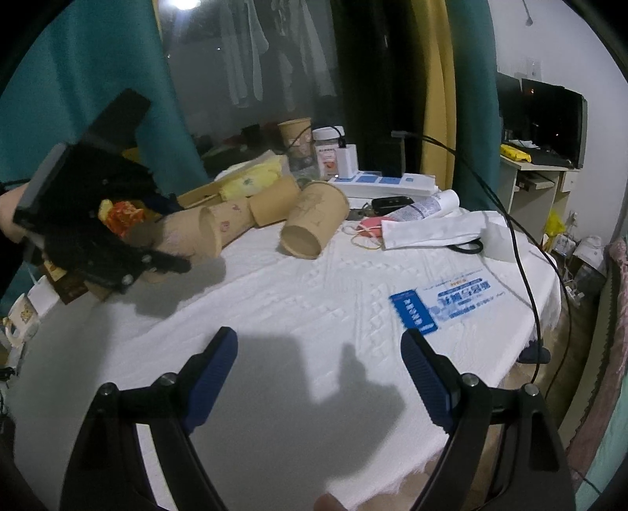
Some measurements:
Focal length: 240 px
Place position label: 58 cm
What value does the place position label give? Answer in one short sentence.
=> The place position label gives 58 cm.
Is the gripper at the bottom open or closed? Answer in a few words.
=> It is open.
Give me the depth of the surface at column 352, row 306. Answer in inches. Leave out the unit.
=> 9.1
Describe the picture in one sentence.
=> A gripper is held over a white-covered table with brown paper cups, a blue and white packet, cables and other clutter, with curtains behind and a desk with a monitor to the right.
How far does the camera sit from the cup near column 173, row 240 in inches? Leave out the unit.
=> 7.4
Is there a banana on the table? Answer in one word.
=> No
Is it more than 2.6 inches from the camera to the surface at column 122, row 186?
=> yes
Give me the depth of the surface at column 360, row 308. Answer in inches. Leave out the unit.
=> 8.9
